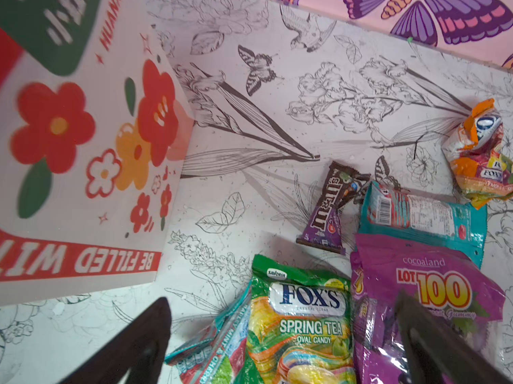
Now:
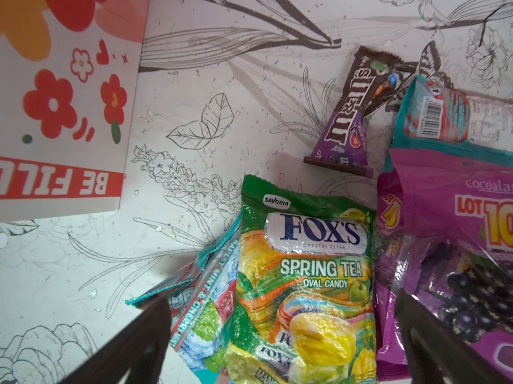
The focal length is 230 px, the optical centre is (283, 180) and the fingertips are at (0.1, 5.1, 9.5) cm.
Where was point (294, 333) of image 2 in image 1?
[290, 382]
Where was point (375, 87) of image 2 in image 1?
[343, 191]
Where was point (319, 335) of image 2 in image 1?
out of view
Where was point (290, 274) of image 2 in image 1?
[287, 332]
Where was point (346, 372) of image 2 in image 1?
out of view
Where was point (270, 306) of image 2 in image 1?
[272, 359]
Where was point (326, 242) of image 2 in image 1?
[313, 305]
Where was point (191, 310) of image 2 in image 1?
[211, 364]
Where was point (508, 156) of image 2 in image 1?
[440, 238]
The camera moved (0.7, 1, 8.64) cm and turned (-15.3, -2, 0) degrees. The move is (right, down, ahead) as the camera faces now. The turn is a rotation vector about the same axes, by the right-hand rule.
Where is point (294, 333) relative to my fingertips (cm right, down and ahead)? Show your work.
Match in image 1: (290, 382)
Lens distortion: small, but non-square pixels can throw off triangulation
Depth ≈ 17.1 cm
Right of the camera ≈ 0.8 cm
Down from the camera ≈ 10.7 cm
Offset = (right, down, depth) - fingertips = (0.8, 10.7, 17.1) - (0.1, 5.1, 9.5) = (0.7, 5.6, 7.6) cm
Between the fingers? no
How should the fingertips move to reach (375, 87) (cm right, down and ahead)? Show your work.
Match in image 1: (343, 191)
Lens distortion: small, but non-square pixels can throw off triangulation
Depth ≈ 19.7 cm
Right of the camera ≈ 7.9 cm
Down from the camera ≈ -7.4 cm
Offset = (right, down, depth) - fingertips = (7.9, -7.4, 19.7) - (0.1, 5.1, 9.5) = (7.8, -12.5, 10.2) cm
Between the fingers? no
